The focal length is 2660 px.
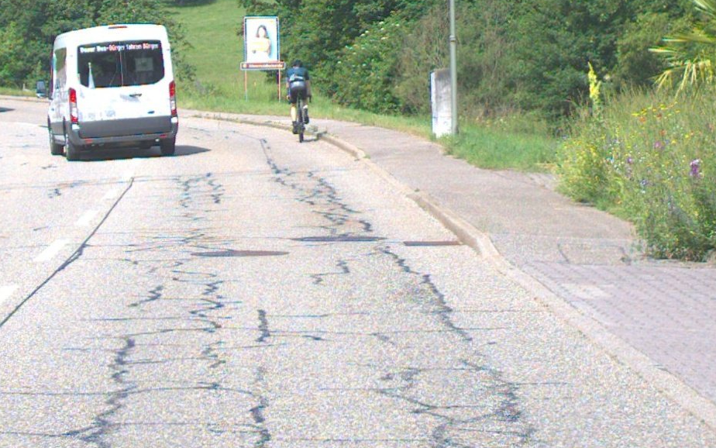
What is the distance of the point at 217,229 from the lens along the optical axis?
968 inches

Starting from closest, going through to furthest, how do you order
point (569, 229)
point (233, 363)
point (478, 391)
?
point (478, 391)
point (233, 363)
point (569, 229)

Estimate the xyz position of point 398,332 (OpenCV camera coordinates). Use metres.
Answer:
(0.24, 0.63, 15.48)

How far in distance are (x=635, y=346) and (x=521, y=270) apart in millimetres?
5176

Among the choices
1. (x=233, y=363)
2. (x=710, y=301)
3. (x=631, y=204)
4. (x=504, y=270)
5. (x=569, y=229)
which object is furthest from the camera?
(x=631, y=204)

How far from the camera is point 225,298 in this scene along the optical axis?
17.4 metres

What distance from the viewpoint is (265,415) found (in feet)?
38.8

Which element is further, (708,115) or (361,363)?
(708,115)

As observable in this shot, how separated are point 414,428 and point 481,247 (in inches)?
419

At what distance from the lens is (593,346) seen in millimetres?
14787

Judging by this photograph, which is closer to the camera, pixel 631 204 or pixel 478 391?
pixel 478 391

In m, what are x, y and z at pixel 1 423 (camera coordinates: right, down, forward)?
(-1.54, 0.86, 11.47)

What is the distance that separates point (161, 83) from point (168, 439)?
36699mm

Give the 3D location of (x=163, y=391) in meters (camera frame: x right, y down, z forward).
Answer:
(-0.92, 0.79, 12.59)

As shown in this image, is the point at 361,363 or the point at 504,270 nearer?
the point at 361,363

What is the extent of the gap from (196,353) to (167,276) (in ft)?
16.9

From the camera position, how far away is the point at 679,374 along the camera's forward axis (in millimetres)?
13155

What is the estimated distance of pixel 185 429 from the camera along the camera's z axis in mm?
11316

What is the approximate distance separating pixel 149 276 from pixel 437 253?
10.5ft

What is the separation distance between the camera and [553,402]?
40.7ft

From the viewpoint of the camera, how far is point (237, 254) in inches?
841

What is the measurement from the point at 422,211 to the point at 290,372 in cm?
1332

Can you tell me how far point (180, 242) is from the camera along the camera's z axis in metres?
23.0
